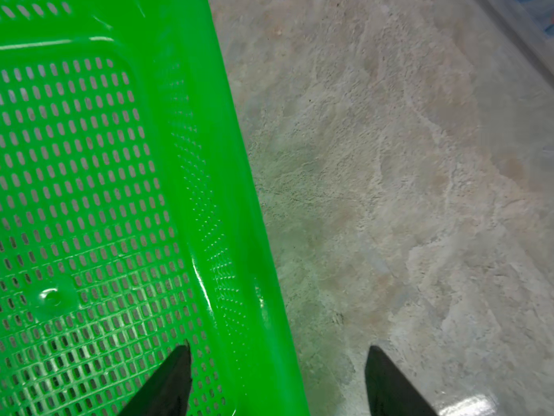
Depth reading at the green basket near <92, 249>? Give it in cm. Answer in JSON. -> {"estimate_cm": 19.0}
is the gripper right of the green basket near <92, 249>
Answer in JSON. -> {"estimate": true}
